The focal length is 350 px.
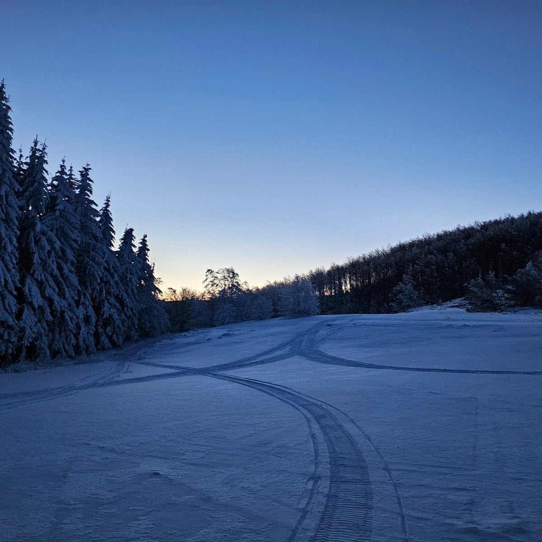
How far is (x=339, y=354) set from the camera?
1672 centimetres

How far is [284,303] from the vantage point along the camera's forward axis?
3841 centimetres

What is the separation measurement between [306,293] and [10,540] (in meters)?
34.2

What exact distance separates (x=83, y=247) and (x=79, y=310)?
5.40m

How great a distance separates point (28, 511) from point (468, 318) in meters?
23.0

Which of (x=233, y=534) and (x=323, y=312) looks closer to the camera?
(x=233, y=534)

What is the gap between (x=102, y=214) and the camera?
29.7m

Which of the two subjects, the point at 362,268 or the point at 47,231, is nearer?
the point at 47,231

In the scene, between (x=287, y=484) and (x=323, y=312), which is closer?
(x=287, y=484)

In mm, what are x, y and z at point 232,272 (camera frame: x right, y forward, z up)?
(-5290, 48125, -155)

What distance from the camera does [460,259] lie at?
54.6m

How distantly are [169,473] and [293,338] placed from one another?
61.0ft

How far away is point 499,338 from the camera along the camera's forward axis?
15.7 meters

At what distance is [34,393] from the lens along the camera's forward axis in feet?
37.1

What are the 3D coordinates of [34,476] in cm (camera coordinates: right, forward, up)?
(-315, 468, -274)

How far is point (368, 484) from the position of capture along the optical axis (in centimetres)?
411

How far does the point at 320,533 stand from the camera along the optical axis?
3.21 m

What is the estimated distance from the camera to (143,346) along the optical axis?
2795 centimetres

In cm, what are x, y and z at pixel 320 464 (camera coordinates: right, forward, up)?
(68, 476, -262)

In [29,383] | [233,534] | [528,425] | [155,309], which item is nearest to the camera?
[233,534]

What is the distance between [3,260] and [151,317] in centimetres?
1676

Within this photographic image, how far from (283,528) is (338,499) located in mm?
770

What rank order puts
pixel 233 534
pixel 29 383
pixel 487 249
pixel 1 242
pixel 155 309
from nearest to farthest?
1. pixel 233 534
2. pixel 29 383
3. pixel 1 242
4. pixel 155 309
5. pixel 487 249
